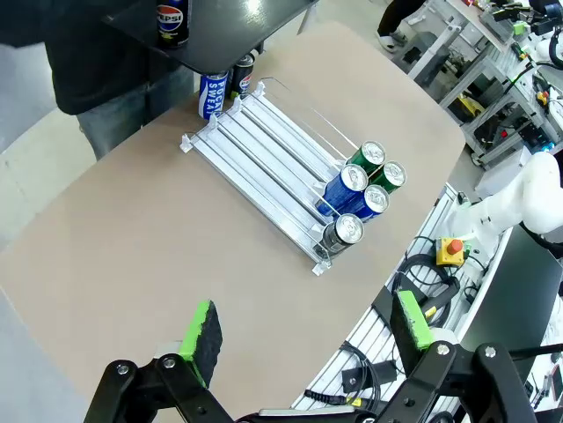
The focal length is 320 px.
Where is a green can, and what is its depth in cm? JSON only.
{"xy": [390, 176], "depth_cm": 56.0}
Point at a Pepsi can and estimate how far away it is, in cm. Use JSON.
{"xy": [212, 84], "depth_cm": 56.0}
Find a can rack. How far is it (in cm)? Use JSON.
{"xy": [280, 166], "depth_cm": 66.3}
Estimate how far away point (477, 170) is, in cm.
218.9
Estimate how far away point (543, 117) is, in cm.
145.1
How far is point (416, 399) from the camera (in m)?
0.070
